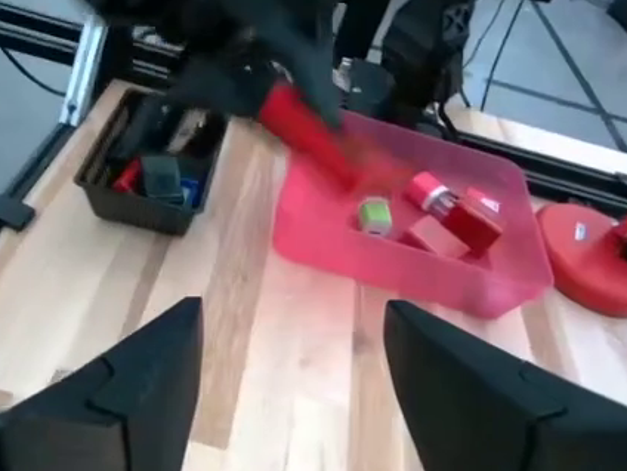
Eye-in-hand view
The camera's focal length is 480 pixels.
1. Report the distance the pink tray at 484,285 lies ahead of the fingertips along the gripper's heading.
The pink tray at 484,285: 0.288 metres.
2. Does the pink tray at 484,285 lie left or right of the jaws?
Right.
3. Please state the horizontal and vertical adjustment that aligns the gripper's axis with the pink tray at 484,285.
It's 0.199 metres right and 0.134 metres down.
